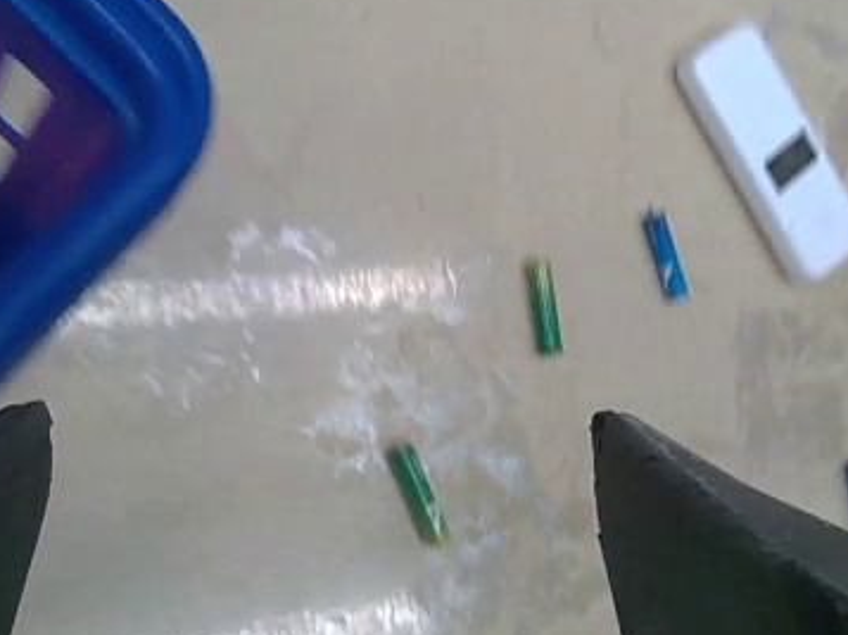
Operator: Which side of the photo, bottom or top, should a crop start from so that the blue battery at (663, 246) disappears before the white remote control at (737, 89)?
Robot: bottom
Operator: Which side of the white remote control, left or right from the camera's view, can a gripper come in from sideways with no risk of bumping the green battery at (409, 472)?
Robot: right
Operator: Looking through the camera, which side of the blue battery at (663, 246) does the green battery at (409, 472) sit on, right or left?
Robot: left
Operator: In a coordinate system for this image where y increases upward, would the white remote control get a higher y value than the green battery at (409, 472)?
Robot: yes
